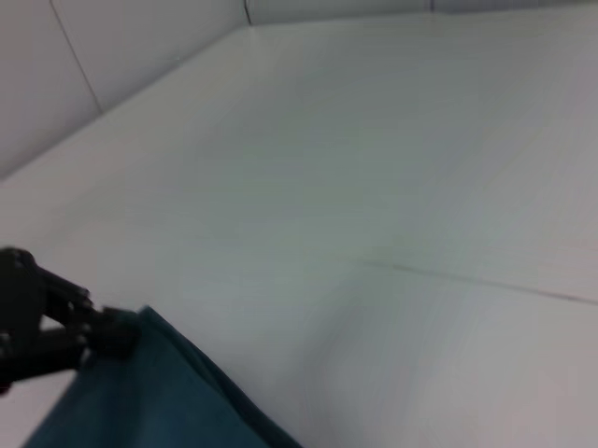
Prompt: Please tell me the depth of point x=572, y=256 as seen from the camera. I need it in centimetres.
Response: 39.1

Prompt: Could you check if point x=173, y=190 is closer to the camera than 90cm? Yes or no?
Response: yes

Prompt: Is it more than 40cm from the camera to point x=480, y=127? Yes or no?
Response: yes

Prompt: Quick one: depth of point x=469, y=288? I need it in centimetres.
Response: 38.8

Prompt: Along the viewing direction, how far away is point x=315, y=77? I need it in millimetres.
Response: 803

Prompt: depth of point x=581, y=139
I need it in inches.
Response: 20.0

